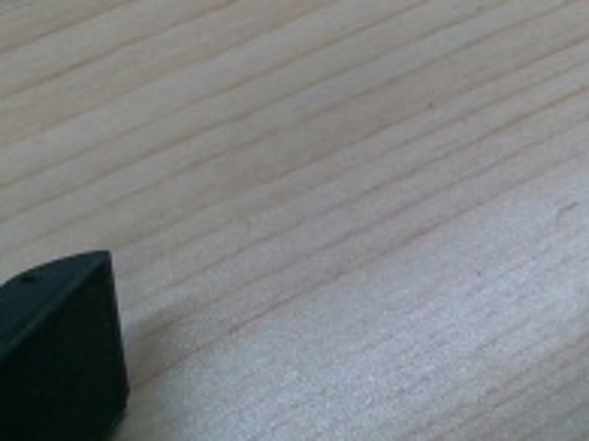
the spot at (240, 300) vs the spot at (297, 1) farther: spot at (297, 1)
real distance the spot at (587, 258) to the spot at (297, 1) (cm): 6.9
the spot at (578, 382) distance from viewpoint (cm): 8.3
